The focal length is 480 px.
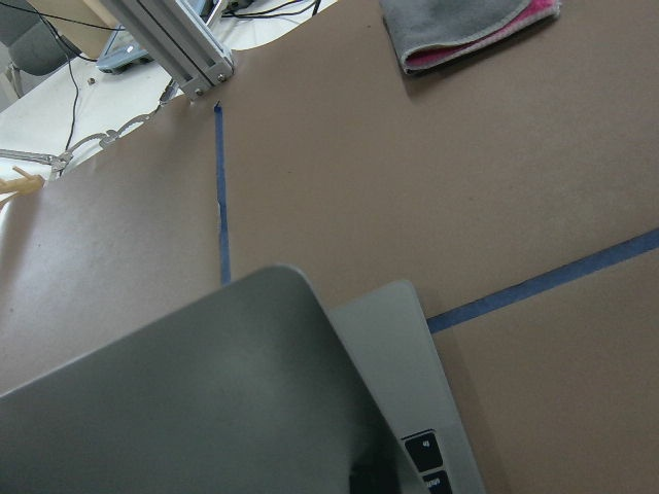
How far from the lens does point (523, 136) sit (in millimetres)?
323

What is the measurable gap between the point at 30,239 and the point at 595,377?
0.631 meters

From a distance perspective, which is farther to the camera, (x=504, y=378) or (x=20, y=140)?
(x=20, y=140)

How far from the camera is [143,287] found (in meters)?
0.440

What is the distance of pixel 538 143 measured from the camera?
315 mm

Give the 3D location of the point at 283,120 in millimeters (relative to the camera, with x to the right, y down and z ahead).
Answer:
(-46, -121, 463)

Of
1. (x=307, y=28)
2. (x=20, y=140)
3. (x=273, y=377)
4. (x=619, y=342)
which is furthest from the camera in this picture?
(x=20, y=140)

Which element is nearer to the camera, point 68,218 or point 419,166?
point 419,166

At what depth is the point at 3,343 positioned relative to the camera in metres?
0.508

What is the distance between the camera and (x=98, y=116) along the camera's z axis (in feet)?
3.051

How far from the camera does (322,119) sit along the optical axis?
1.428 feet

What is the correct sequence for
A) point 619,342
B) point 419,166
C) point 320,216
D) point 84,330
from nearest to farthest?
1. point 619,342
2. point 419,166
3. point 320,216
4. point 84,330

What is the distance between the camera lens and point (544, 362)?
9.74 inches

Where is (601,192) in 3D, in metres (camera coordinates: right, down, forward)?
(0.158, -0.031, 0.278)

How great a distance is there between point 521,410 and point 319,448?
0.139m

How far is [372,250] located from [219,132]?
259 mm

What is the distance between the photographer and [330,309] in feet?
1.075

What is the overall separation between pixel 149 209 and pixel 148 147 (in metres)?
0.107

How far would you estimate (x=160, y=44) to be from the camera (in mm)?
500

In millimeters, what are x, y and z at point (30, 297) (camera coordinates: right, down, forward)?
(-334, 58, 528)

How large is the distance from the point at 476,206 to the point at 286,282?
216mm

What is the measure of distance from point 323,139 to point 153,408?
31.4 cm
